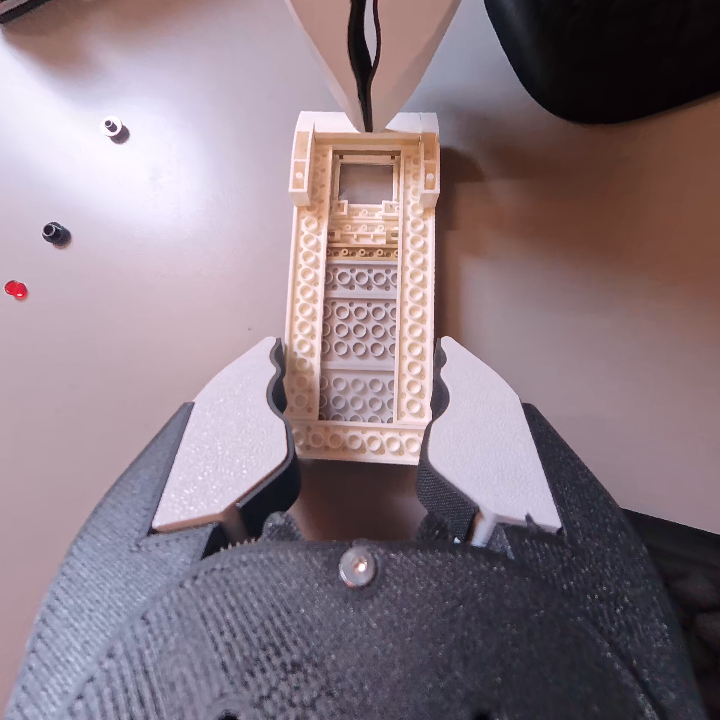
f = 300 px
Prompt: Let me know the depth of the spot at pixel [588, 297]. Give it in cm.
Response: 14.5 centimeters.

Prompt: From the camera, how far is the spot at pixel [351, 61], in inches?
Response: 4.2 inches.

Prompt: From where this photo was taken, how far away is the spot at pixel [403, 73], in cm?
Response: 10.7 centimeters.

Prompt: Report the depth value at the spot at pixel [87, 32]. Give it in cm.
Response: 16.8 centimeters.

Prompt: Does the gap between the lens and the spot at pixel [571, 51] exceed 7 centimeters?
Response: Yes.

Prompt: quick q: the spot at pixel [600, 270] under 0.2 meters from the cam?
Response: Yes.

